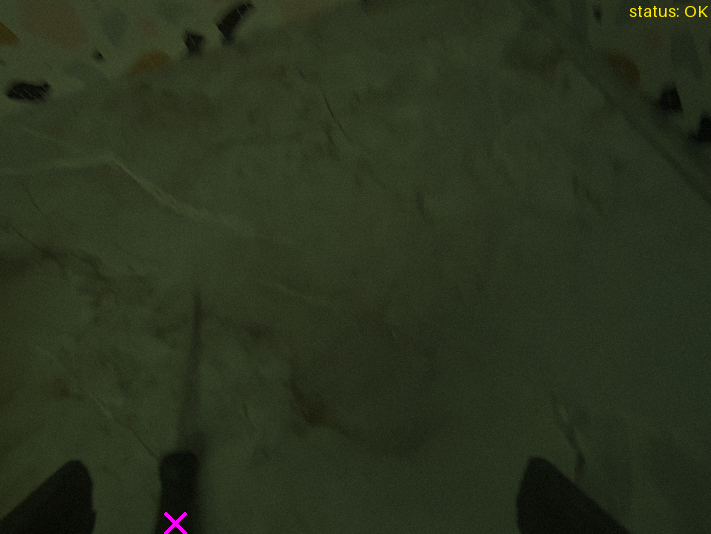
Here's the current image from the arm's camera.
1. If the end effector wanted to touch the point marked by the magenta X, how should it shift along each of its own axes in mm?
left 63, down 131 and forward 72
